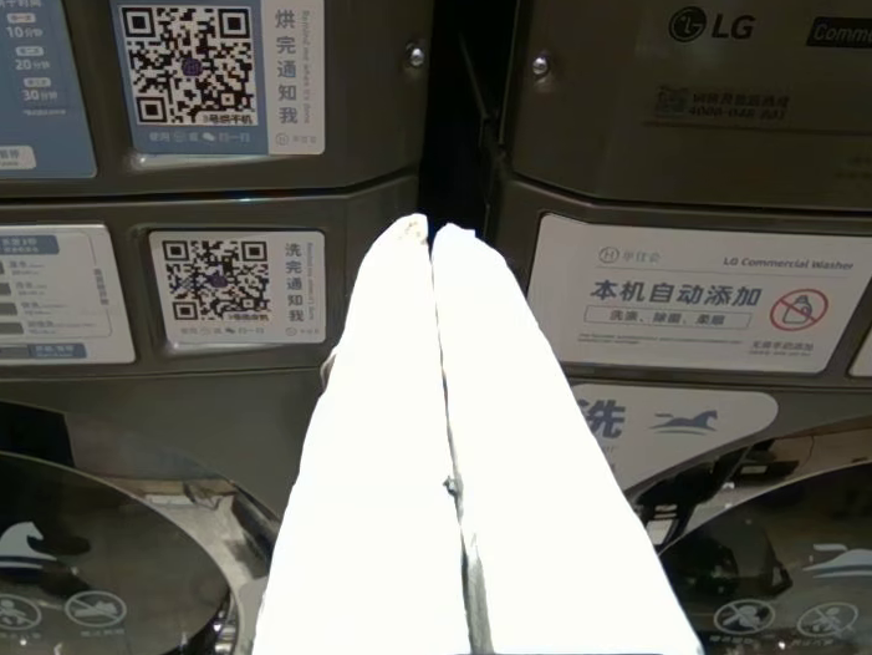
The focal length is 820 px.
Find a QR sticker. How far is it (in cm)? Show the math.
Location: (185, 39)
Edge pixels: (128, 65), (256, 65)
Size in pixels = 256 − 128 = 128 px
Physical size ≈ 6.2 cm
Distance = focal length × physical size ÷ size in pixels = 820 × 6.2 ÷ 128 = 39.7 cm
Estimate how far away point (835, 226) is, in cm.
44.8
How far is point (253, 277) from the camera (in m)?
0.484
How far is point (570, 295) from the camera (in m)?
0.489
